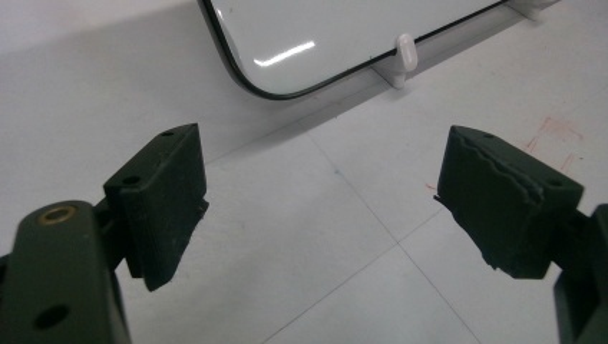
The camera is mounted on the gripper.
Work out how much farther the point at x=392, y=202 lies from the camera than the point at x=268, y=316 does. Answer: 1.3 inches farther.
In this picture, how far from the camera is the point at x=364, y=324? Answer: 5.3 inches or so.
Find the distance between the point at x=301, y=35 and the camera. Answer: 6.3 inches or so.
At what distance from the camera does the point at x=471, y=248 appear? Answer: The depth is 6.3 inches.
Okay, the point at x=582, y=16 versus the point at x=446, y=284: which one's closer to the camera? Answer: The point at x=446, y=284, by the look of it.
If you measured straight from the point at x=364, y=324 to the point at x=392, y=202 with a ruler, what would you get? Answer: approx 2.5 inches
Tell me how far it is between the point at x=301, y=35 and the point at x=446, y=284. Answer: It comes to 5.7 inches.
